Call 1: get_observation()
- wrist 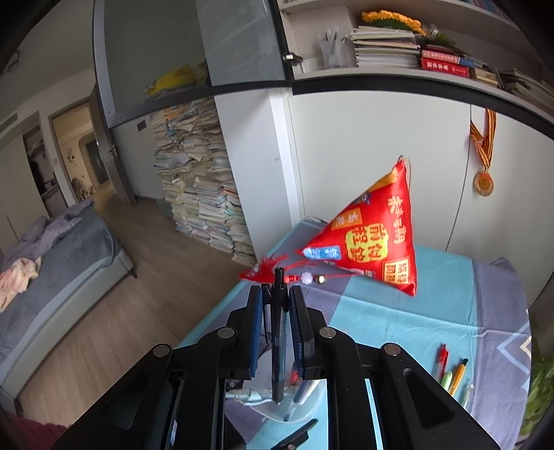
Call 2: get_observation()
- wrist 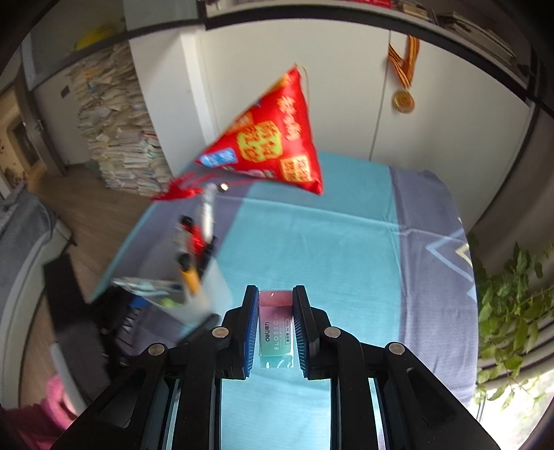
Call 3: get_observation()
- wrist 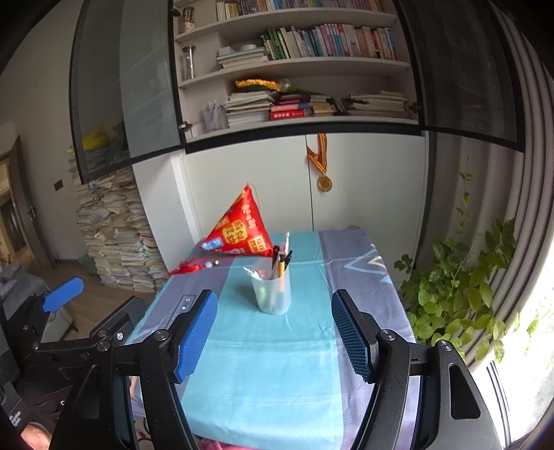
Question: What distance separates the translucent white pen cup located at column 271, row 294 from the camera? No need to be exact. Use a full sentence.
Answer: From the viewpoint of this photo, the translucent white pen cup located at column 271, row 294 is 0.38 m away.

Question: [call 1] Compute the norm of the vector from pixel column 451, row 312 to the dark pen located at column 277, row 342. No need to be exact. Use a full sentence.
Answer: The distance from pixel column 451, row 312 to the dark pen located at column 277, row 342 is 0.32 m.

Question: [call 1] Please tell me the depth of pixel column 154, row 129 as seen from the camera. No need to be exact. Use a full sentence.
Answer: The distance between the lens and pixel column 154, row 129 is 1.09 m.

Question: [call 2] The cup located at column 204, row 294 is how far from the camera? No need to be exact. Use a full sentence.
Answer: Measured from the camera, the cup located at column 204, row 294 is 0.17 m away.

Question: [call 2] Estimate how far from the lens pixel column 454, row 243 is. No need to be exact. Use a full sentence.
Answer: The distance between the lens and pixel column 454, row 243 is 0.27 m.

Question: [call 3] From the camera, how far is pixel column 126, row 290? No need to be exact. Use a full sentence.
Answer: Pixel column 126, row 290 has a depth from the camera of 1.32 m.

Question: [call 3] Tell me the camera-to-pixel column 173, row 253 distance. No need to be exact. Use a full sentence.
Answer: The depth of pixel column 173, row 253 is 0.99 m.

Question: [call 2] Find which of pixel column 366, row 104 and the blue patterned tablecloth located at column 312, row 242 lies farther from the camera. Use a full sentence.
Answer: For pixel column 366, row 104 versus the blue patterned tablecloth located at column 312, row 242, the deeper object is pixel column 366, row 104.

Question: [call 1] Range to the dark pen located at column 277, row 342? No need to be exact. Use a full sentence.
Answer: The z-distance from the camera to the dark pen located at column 277, row 342 is 0.11 m.

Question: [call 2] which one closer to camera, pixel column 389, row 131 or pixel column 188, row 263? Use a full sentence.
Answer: Between pixel column 389, row 131 and pixel column 188, row 263, the one more in the foreground is pixel column 188, row 263.

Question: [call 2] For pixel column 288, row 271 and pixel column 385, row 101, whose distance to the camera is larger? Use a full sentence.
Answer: Of the two, pixel column 288, row 271 and pixel column 385, row 101, the farther is pixel column 385, row 101.

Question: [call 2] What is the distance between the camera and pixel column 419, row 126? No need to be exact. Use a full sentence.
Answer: Pixel column 419, row 126 is at a depth of 0.44 m.

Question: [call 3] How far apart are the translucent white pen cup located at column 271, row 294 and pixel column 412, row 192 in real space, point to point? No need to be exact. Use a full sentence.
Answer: The straight-line distance between the translucent white pen cup located at column 271, row 294 and pixel column 412, row 192 is 0.79 m.

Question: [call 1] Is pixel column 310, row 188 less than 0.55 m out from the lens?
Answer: No.

